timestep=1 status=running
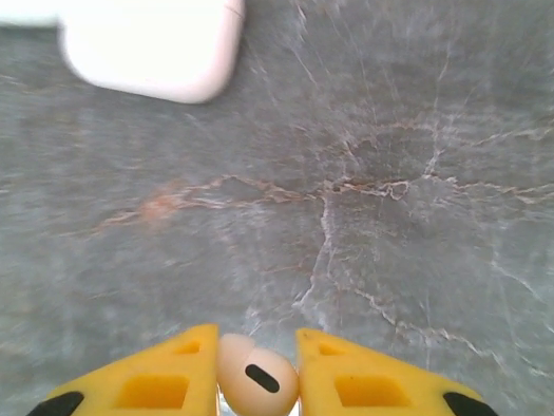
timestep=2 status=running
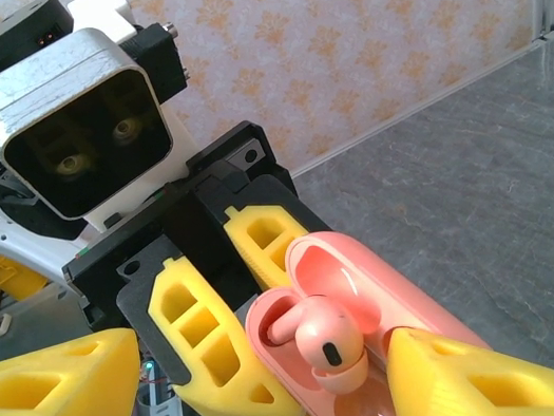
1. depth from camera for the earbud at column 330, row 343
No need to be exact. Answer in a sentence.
The distance from the camera to the earbud at column 330, row 343 is 90mm.
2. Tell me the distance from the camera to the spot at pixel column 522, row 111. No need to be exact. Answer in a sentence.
The distance from the camera to the spot at pixel column 522, row 111 is 618mm.
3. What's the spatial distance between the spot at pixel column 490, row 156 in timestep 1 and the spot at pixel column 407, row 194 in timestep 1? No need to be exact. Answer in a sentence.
The direct distance between the spot at pixel column 490, row 156 in timestep 1 and the spot at pixel column 407, row 194 in timestep 1 works out to 27mm.
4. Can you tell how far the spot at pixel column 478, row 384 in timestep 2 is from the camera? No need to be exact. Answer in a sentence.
The spot at pixel column 478, row 384 in timestep 2 is at a depth of 72mm.
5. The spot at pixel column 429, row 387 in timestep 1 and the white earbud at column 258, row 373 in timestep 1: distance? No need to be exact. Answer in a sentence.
The distance separating the spot at pixel column 429, row 387 in timestep 1 and the white earbud at column 258, row 373 in timestep 1 is roughly 33mm.
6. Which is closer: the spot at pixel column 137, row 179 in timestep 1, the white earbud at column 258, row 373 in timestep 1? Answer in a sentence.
Of the spot at pixel column 137, row 179 in timestep 1 and the white earbud at column 258, row 373 in timestep 1, the one in front from the camera's view is the white earbud at column 258, row 373 in timestep 1.
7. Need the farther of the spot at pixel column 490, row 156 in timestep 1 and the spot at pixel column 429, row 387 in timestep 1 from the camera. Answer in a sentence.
Comparing how far the spot at pixel column 490, row 156 in timestep 1 and the spot at pixel column 429, row 387 in timestep 1 are from the camera, the farther is the spot at pixel column 490, row 156 in timestep 1.
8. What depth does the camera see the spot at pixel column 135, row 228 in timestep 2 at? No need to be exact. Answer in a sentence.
The spot at pixel column 135, row 228 in timestep 2 is at a depth of 147mm.
